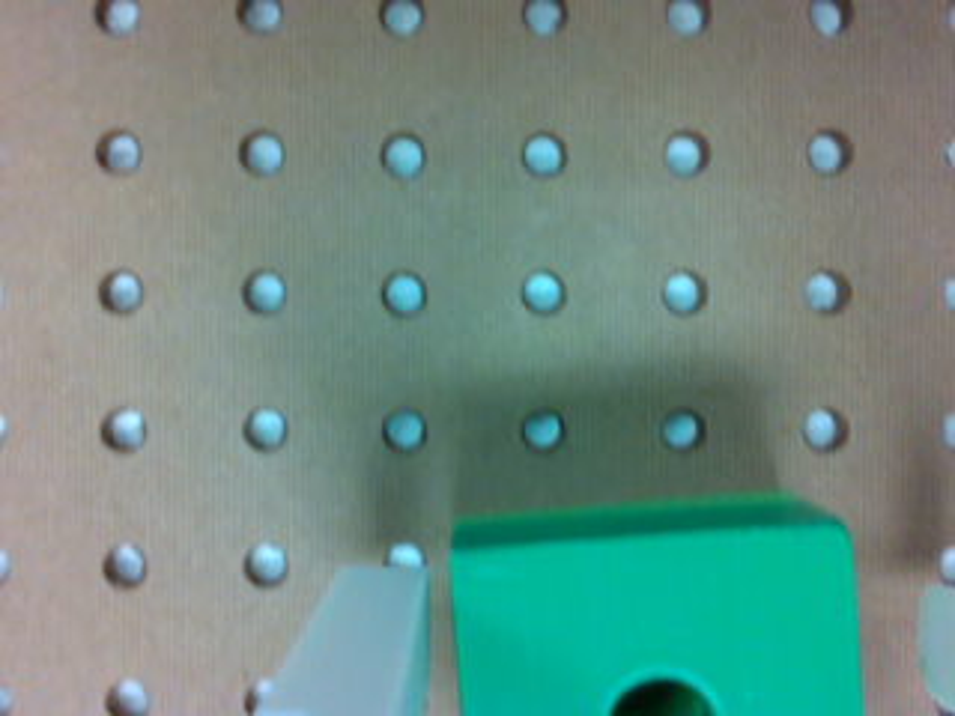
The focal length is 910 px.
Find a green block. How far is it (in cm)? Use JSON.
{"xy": [702, 607], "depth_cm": 13.5}
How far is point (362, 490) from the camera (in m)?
0.17
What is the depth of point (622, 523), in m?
0.15
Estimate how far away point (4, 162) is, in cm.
16.5
